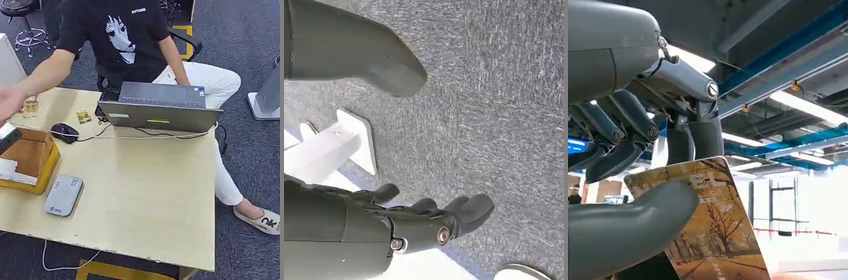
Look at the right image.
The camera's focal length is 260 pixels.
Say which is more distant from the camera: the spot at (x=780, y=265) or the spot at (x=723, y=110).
The spot at (x=723, y=110).
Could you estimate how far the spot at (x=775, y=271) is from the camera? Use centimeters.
32.7 cm.
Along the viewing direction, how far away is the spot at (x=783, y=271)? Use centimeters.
33.2 cm.
